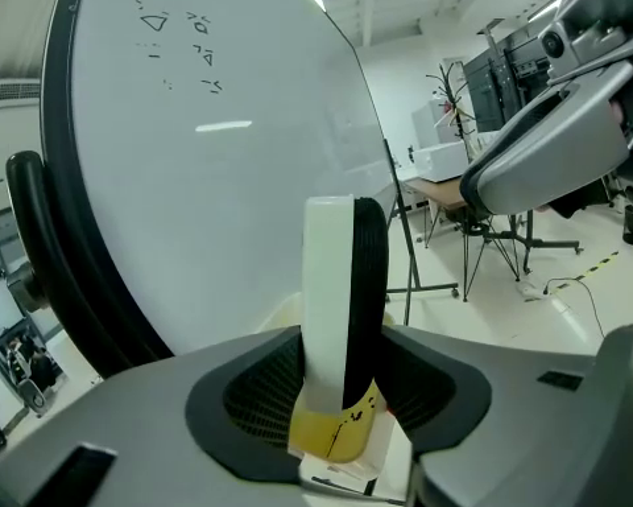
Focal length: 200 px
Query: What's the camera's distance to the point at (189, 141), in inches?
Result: 5 inches
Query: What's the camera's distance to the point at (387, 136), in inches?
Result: 99 inches
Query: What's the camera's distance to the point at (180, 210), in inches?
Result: 5 inches
